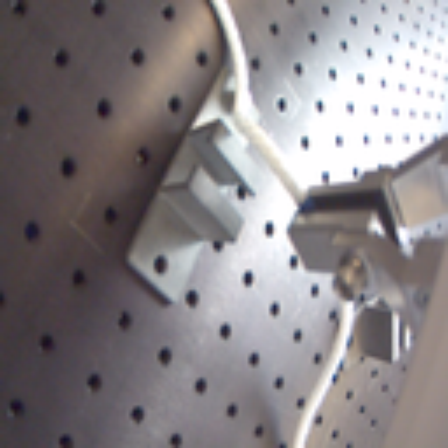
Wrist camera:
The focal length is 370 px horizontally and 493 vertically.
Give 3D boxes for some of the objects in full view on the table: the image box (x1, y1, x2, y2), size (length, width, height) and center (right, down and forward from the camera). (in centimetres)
- gray metal bracket: [126, 122, 256, 301], [5.3, 2.9, 2.9], [-1.3, -0.2, 15.5] cm

